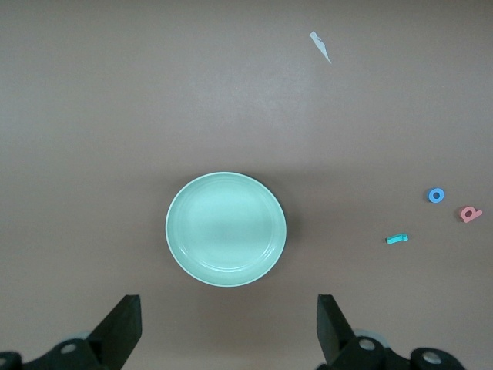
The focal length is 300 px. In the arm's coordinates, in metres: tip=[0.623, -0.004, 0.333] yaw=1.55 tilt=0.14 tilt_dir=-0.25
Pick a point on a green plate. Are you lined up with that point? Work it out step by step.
Green plate: pixel (225, 220)
Spot straight below the gripper: (248, 182)
Gap right in the image: about -0.042 m
Gap up in the image: about -0.068 m
Image right, in the arm's axes = (cos(yaw), sin(yaw)) = (cos(1.55), sin(1.55)) = (0.021, 1.000)
Image up, in the arm's axes = (-sin(yaw), cos(yaw)) = (-1.000, 0.021)
Move = gap right * image right + gap up * image up = -0.042 * (0.021, 1.000) + (-0.068) * (-1.000, 0.021) = (0.067, -0.043) m
Target = tip + move = (0.623, -0.004) + (0.067, -0.043) = (0.690, -0.047) m
Length of the move = sqrt(0.067^2 + (-0.043)^2) = 0.080 m
Lined up (within 0.02 m)? 0.080 >= 0.02, so no
